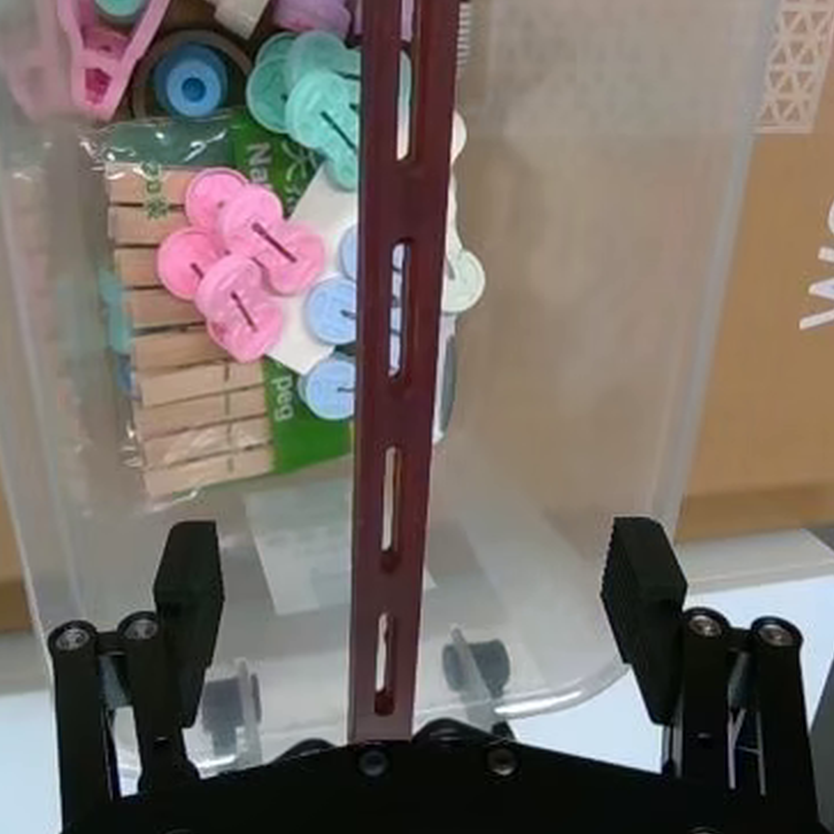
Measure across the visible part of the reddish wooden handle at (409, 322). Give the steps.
Real size ≈ 1.9 cm
Endpoints: (357, 321), (440, 323)
Apparent size = sqrt((440 - 357)^2 + (323 - 321)^2) = 83 px
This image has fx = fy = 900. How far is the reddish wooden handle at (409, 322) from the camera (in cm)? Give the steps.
Depth = focal length * real size / apparent size = 900 * 1.9 / 83 = 20.6 cm
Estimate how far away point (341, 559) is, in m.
0.344
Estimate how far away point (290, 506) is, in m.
0.372
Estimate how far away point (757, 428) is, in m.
0.469
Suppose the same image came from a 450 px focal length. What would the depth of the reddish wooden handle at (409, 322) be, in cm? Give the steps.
Depth = focal length * real size / apparent size = 450 * 1.9 / 83 = 10.3 cm
